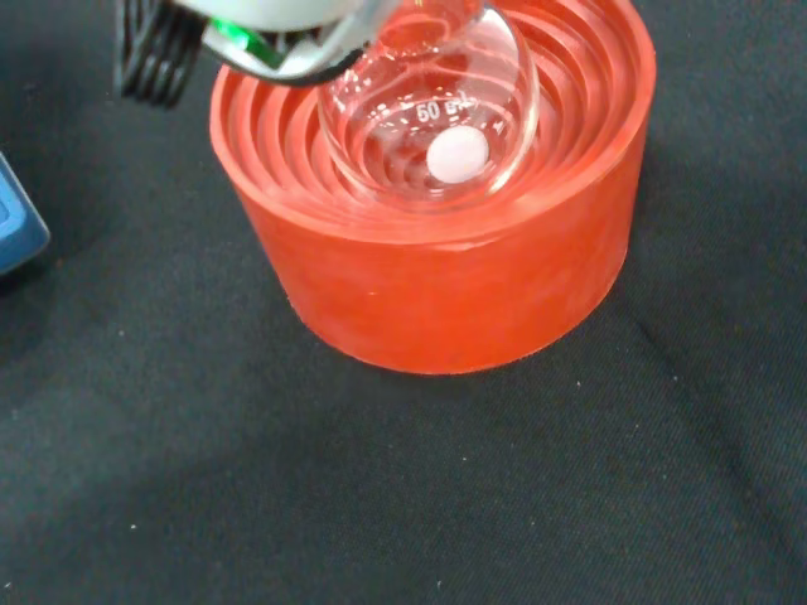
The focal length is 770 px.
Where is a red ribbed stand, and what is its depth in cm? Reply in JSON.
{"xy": [434, 260], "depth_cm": 14.4}
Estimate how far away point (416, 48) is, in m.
0.15
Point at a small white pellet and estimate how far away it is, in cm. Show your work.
Position in the image: (455, 153)
Endpoints: (426, 155), (488, 155)
Apparent size = 488 - 426 = 62 px
True size ~ 1.3 cm
Depth = focal length * true size / apparent size = 770 * 1.3 / 62 = 16.1 cm
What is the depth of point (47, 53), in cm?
27.6
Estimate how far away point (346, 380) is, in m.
0.18
